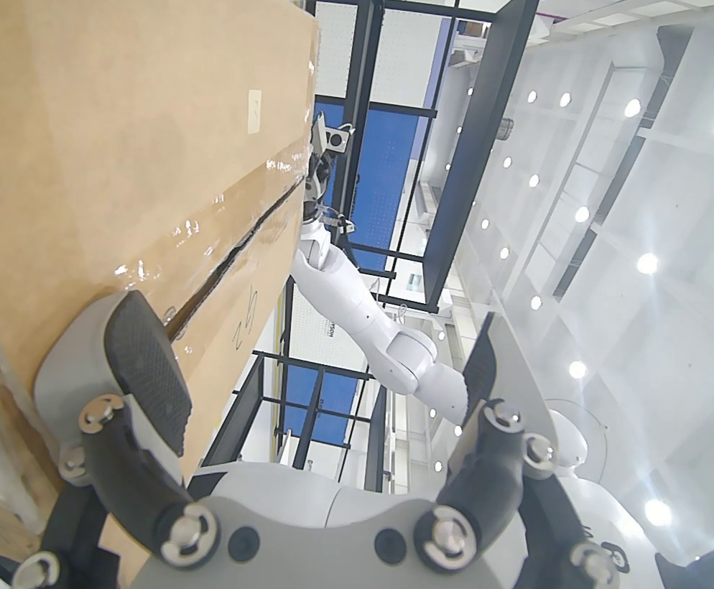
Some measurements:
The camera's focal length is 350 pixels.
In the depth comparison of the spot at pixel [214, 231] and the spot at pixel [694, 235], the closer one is the spot at pixel [214, 231].
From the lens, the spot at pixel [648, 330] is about 12.7 ft away.
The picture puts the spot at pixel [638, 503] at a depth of 11.8 ft.
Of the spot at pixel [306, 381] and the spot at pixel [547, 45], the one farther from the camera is the spot at pixel [547, 45].
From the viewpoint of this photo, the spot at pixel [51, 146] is 0.2 ft away.
